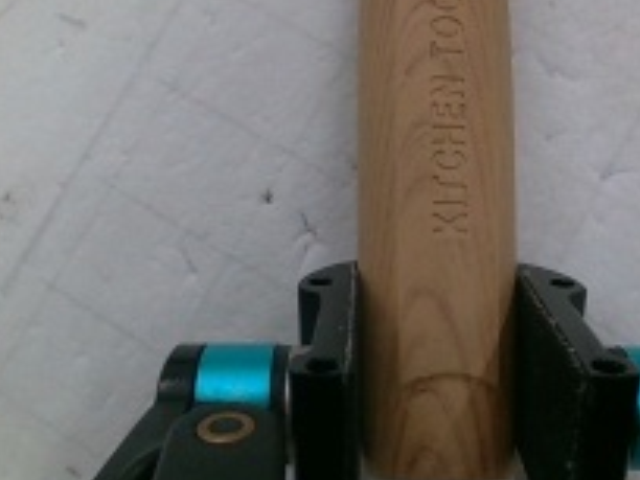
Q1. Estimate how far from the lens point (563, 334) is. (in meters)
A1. 0.073 m

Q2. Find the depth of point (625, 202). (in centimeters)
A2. 10.9 cm

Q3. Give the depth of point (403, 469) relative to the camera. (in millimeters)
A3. 81 mm

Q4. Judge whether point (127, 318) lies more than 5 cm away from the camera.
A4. yes

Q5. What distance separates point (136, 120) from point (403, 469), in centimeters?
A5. 7.5 cm

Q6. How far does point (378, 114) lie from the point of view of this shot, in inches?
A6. 3.6 in

